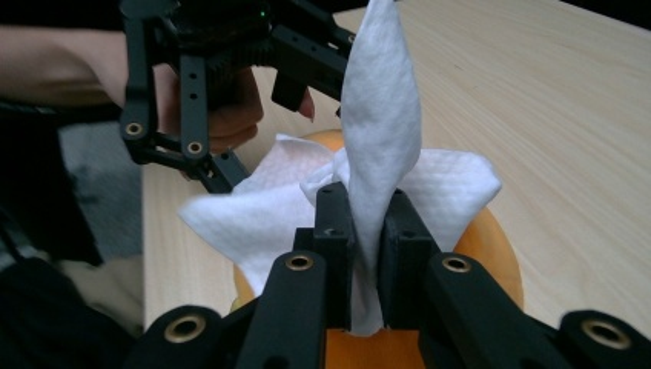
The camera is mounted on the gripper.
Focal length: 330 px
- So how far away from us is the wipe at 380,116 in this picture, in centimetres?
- 7.3 cm.
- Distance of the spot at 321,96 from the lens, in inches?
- 14.1 in.
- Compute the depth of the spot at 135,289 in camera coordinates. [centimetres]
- 29.1 cm.
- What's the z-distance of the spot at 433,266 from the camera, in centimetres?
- 6.5 cm.
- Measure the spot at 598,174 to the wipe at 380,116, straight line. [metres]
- 0.266 m.
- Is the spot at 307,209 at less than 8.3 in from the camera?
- Yes.
